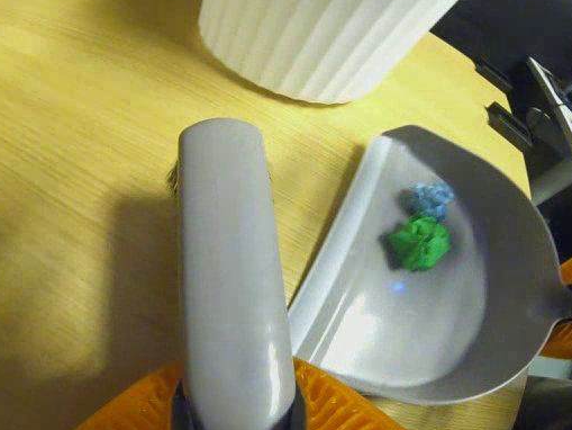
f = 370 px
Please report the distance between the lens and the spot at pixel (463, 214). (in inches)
11.3 in.
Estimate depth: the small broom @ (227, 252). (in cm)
Close to 11.2 cm.
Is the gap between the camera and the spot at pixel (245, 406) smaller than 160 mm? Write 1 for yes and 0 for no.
1
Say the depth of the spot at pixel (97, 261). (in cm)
Somewhere near 16.9 cm.
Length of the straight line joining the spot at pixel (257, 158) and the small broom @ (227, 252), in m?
Close to 0.045 m.
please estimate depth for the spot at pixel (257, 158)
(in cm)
Roughly 13.5 cm.
